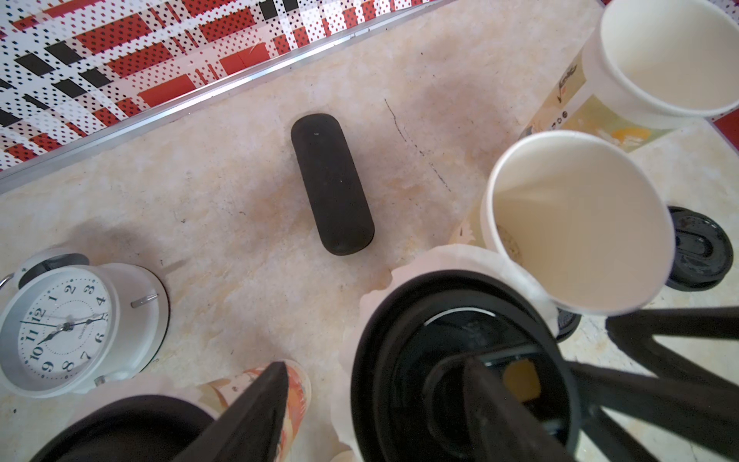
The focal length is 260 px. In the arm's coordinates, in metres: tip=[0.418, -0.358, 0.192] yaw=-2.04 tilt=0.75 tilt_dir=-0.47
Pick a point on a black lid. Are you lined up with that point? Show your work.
Black lid: pixel (452, 316)
Spot straight below the gripper: (373, 375)
Error right in the picture ≈ 0.031 m
Error up in the picture ≈ 0.019 m
Picture right, in the arm's axes = (cos(yaw), sin(yaw)) = (cos(-2.04), sin(-2.04)) = (-0.452, -0.892)
Picture up, in the arm's axes = (-sin(yaw), cos(yaw)) = (0.892, -0.452)
Move = error right × picture right + error up × picture up = 0.031 × (-0.452, -0.892) + 0.019 × (0.892, -0.452) = (0.003, -0.036) m
Goal = tip + move = (0.418, -0.358) + (0.003, -0.036) = (0.421, -0.394) m
Distance to move = √(0.003² + (-0.036)²) = 0.036 m
Lined up (within 0.02 m)? 0.036 ≥ 0.02, so no
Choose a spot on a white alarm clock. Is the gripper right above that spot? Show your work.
White alarm clock: pixel (86, 318)
Spot straight below the gripper: (373, 375)
Error right in the picture ≈ -0.261 m
Error up in the picture ≈ 0.016 m
Picture right, in the arm's axes = (cos(yaw), sin(yaw)) = (cos(-2.04), sin(-2.04)) = (-0.452, -0.892)
Picture up, in the arm's axes = (-sin(yaw), cos(yaw)) = (0.892, -0.452)
Move = error right × picture right + error up × picture up = -0.261 × (-0.452, -0.892) + 0.016 × (0.892, -0.452) = (0.132, 0.226) m
Goal = tip + move = (0.418, -0.358) + (0.132, 0.226) = (0.550, -0.132) m
Distance to move = √(0.132² + 0.226²) = 0.262 m
Lined up (within 0.02 m)? 0.262 ≥ 0.02, so no
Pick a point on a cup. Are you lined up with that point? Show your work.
Cup: pixel (663, 49)
Spot straight below the gripper: (373, 375)
Error right in the picture ≈ 0.200 m
Error up in the picture ≈ 0.180 m
Picture right, in the arm's axes = (cos(yaw), sin(yaw)) = (cos(-2.04), sin(-2.04)) = (-0.452, -0.892)
Picture up, in the arm's axes = (-sin(yaw), cos(yaw)) = (0.892, -0.452)
Move = error right × picture right + error up × picture up = 0.200 × (-0.452, -0.892) + 0.180 × (0.892, -0.452) = (0.070, -0.260) m
Goal = tip + move = (0.418, -0.358) + (0.070, -0.260) = (0.488, -0.618) m
Distance to move = √(0.070² + (-0.260)²) = 0.269 m
Lined up (within 0.02 m)? 0.269 ≥ 0.02, so no
